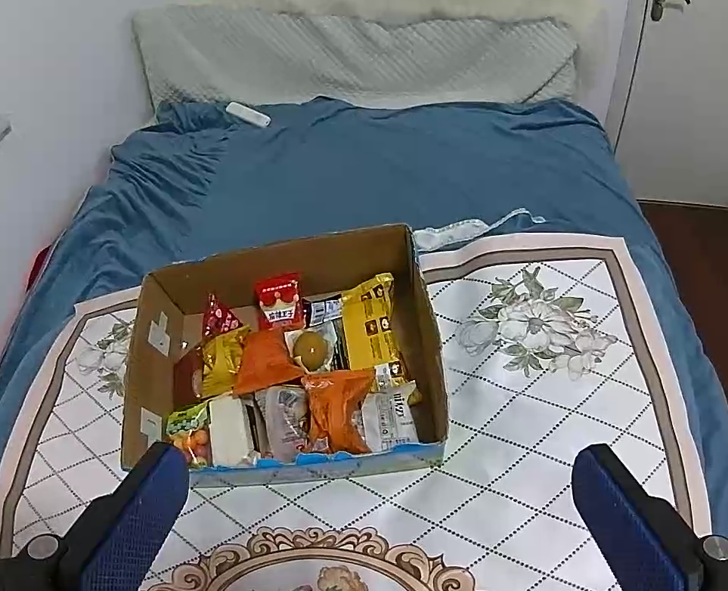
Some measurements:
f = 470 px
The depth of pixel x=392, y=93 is 1365 mm.
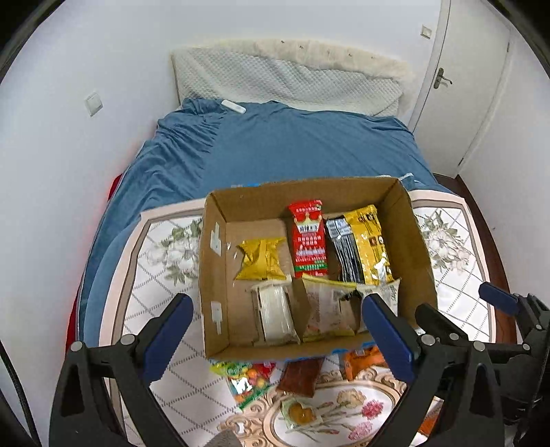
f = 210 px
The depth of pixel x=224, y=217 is 382 mm.
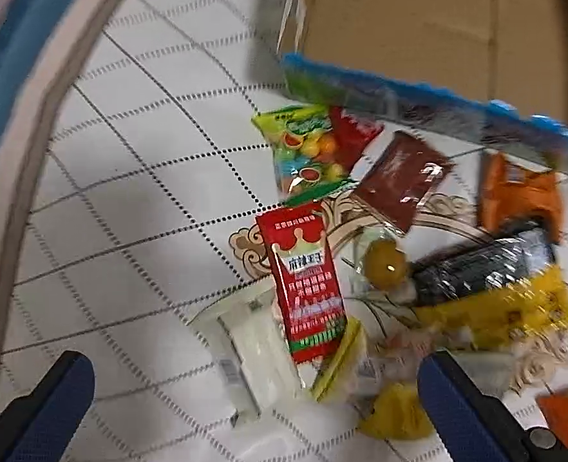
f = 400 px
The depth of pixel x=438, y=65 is 332 mm.
